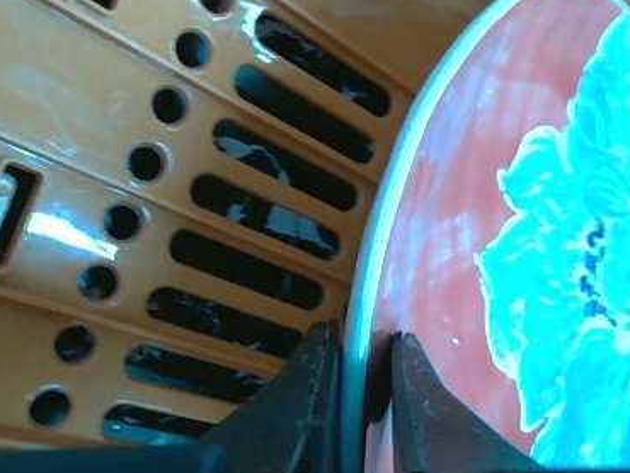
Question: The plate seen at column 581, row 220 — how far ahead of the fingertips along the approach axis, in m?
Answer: 0.081 m

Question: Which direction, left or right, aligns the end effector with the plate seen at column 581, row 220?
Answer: right

